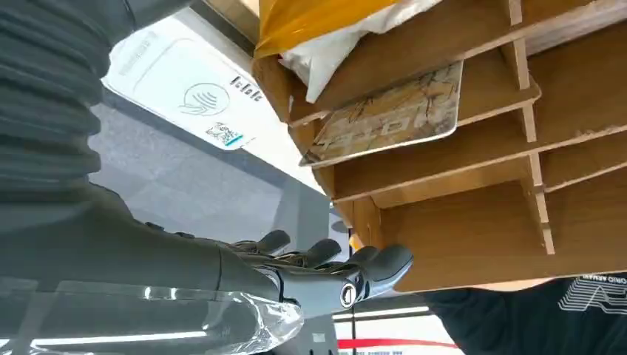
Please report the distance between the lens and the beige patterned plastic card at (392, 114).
The beige patterned plastic card at (392, 114) sits about 4.5 in away.
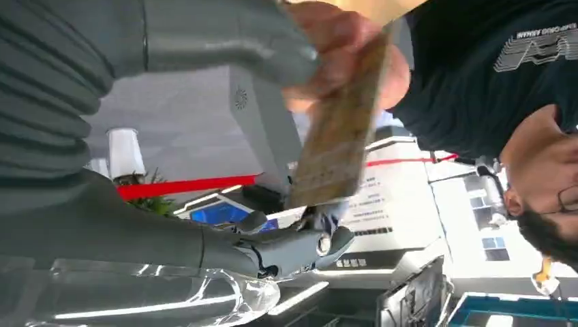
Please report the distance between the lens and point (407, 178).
Point (407, 178) sits about 213.1 in away.
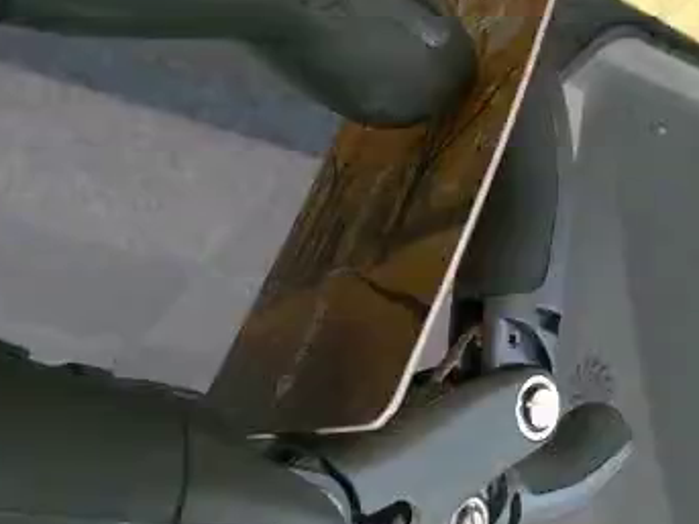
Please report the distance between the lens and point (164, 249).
Point (164, 249) sits about 78.7 in away.
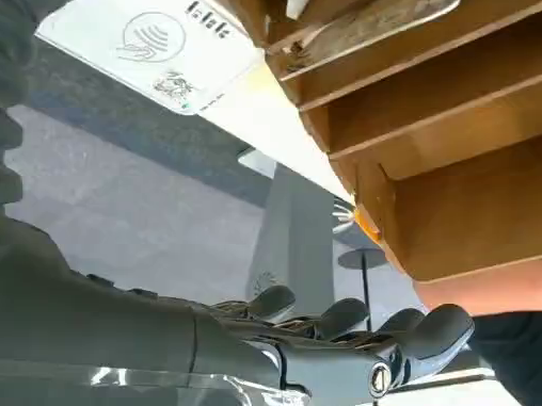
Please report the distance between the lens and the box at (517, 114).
The box at (517, 114) sits about 8.5 in away.
